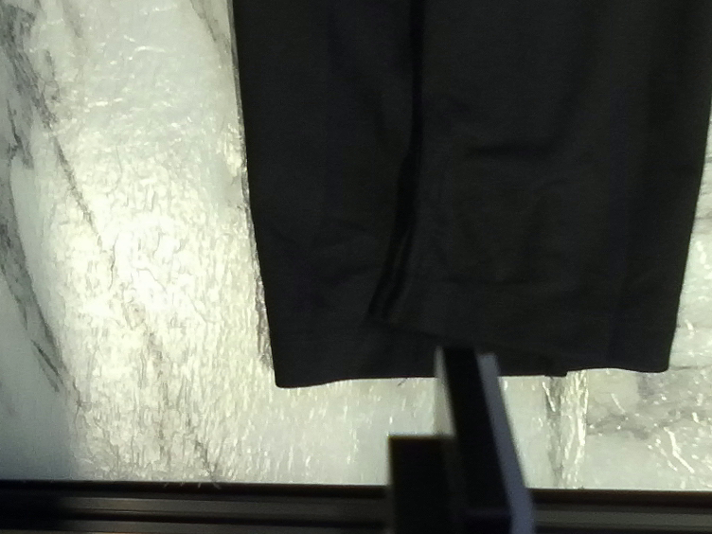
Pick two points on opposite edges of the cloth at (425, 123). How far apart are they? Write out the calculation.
Physical span: about 19.9 cm
Edges: (243, 123), (706, 123)
Span in the image = 706 - 243 = 463 px
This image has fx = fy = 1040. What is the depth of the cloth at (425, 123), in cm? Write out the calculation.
Distance from the camera = focal length * physical span / span in the image = 1040 * 19.9 / 463 = 44.7 cm
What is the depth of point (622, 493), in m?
0.510
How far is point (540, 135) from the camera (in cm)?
45.0
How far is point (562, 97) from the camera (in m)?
0.444
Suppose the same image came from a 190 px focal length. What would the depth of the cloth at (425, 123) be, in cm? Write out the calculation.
Distance from the camera = focal length * physical span / span in the image = 190 * 19.9 / 463 = 8.2 cm
